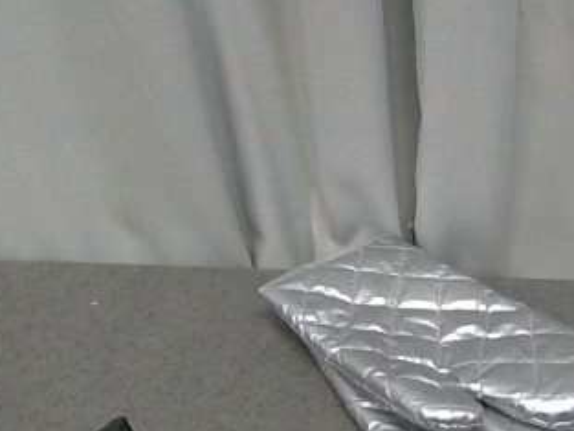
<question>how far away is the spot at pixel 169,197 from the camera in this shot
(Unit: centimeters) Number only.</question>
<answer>67.5</answer>
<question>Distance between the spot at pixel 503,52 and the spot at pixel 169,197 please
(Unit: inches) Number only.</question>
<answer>12.3</answer>
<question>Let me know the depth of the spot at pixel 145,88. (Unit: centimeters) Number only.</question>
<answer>63.1</answer>
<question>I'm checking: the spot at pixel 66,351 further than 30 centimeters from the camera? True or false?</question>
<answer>True.</answer>
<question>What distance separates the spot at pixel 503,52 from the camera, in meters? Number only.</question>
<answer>0.563</answer>
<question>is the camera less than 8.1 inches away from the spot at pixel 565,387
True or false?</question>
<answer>False.</answer>
